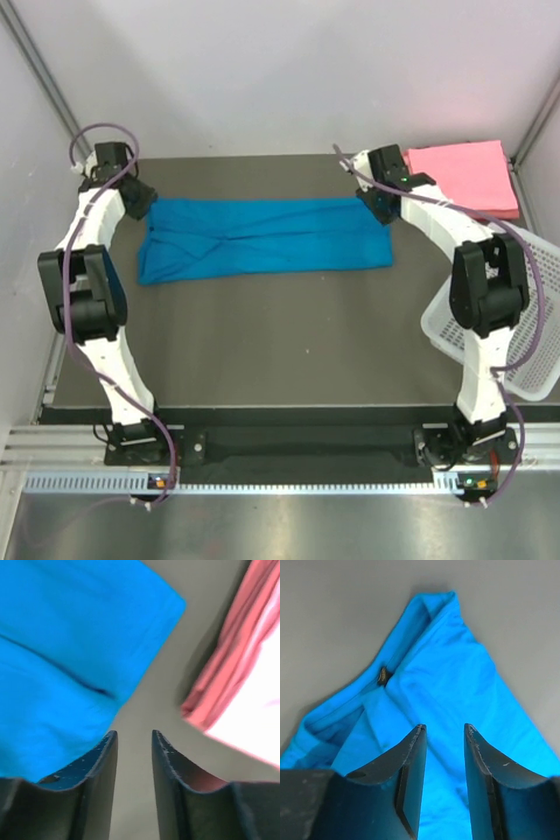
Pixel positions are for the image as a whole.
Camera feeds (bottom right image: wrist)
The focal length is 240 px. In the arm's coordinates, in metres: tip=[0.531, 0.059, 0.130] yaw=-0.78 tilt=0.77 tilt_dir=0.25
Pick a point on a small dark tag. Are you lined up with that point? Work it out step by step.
Small dark tag: pixel (383, 676)
Spot straight below the gripper: (401, 699)
Error right in the image ≈ -0.015 m
Error up in the image ≈ 0.023 m
Image right, in the arm's axes = (cos(yaw), sin(yaw)) = (cos(-0.78), sin(-0.78)) = (0.711, -0.703)
Image up, in the arm's axes = (-sin(yaw), cos(yaw)) = (0.703, 0.711)
Move = error right × image right + error up × image up = -0.015 × (0.711, -0.703) + 0.023 × (0.703, 0.711) = (0.006, 0.027) m
Goal = tip + move = (0.531, 0.059) + (0.006, 0.027) = (0.537, 0.086) m
Length of the move = √(0.006² + 0.027²) = 0.028 m
Lined up (within 0.02 m)? 0.028 ≥ 0.02, so no
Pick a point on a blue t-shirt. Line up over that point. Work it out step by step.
Blue t-shirt: pixel (446, 692)
Spot straight below the gripper: (401, 699)
Error right in the image ≈ 0.048 m
Error up in the image ≈ 0.001 m
Image right, in the arm's axes = (cos(yaw), sin(yaw)) = (cos(-0.78), sin(-0.78)) = (0.711, -0.703)
Image up, in the arm's axes = (-sin(yaw), cos(yaw)) = (0.703, 0.711)
Move = error right × image right + error up × image up = 0.048 × (0.711, -0.703) + 0.001 × (0.703, 0.711) = (0.035, -0.033) m
Goal = tip + move = (0.531, 0.059) + (0.035, -0.033) = (0.566, 0.026) m
Length of the move = √(0.035² + (-0.033)²) = 0.048 m
Lined up to begin with (within 0.02 m)? 0.048 ≥ 0.02, so no
